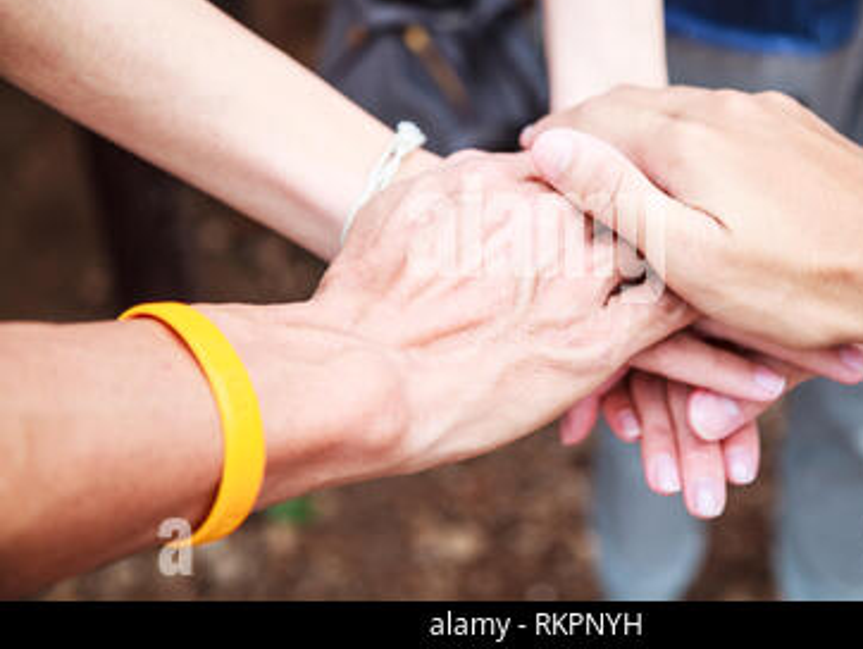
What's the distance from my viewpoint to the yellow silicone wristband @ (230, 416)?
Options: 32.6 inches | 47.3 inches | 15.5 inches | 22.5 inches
15.5 inches
